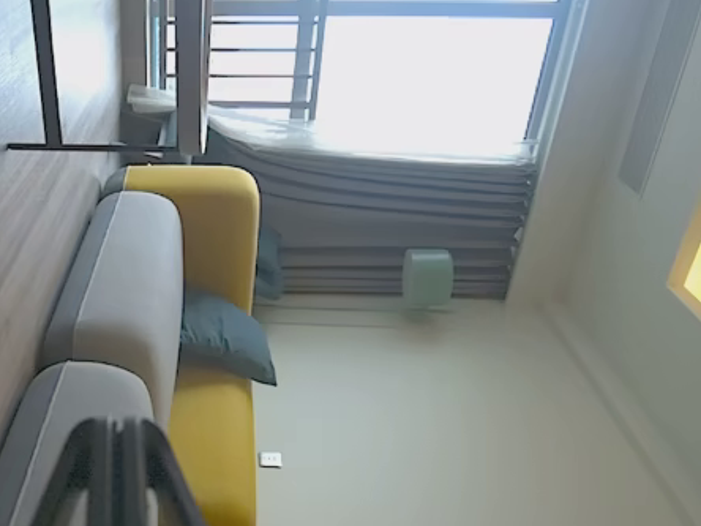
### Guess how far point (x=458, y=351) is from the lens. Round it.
4.0 meters.

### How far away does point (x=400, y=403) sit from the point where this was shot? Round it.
3.5 meters.

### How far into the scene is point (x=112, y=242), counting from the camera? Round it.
2.4 meters.

